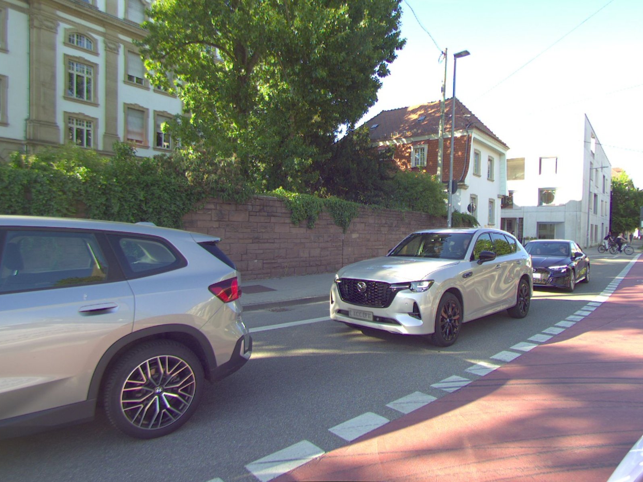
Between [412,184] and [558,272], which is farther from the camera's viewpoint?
[412,184]

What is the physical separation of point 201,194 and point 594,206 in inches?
1958

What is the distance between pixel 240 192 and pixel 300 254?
118 inches

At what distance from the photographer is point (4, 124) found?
986 inches

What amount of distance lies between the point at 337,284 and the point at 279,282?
5.23 m

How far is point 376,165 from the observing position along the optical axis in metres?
20.8

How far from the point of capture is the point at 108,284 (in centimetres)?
293

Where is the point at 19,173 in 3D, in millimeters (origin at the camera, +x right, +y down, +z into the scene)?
(-6079, -1308, 8270)

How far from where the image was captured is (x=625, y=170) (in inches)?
2573

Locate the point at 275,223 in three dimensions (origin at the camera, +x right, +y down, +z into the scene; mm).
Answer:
(-1395, -509, 12201)

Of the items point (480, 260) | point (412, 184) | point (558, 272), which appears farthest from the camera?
point (412, 184)

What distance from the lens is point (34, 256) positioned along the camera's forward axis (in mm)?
3067

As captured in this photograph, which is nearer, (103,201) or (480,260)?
(480,260)

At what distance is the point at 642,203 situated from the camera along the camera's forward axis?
2471 inches

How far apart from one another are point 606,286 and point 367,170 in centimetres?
1094

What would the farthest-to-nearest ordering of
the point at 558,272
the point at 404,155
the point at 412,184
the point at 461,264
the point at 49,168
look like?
the point at 404,155, the point at 412,184, the point at 558,272, the point at 49,168, the point at 461,264

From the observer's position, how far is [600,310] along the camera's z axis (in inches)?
311

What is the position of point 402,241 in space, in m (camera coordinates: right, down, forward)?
(1.53, 0.01, 7.43)

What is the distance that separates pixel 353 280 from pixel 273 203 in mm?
6743

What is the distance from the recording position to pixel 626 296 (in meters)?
9.61

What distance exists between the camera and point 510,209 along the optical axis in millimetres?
44705

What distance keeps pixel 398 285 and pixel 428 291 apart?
40 cm
